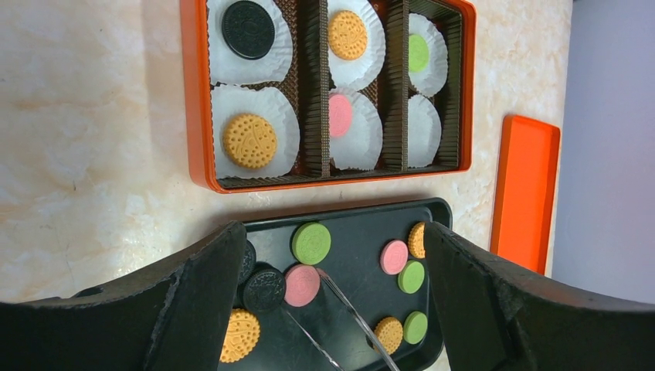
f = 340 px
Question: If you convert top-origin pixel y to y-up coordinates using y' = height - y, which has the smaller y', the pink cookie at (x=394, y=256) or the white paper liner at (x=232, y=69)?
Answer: The pink cookie.

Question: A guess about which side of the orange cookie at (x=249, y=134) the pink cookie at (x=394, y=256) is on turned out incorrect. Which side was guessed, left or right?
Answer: Left.

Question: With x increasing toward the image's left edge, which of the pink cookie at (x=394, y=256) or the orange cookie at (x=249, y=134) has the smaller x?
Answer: The pink cookie.

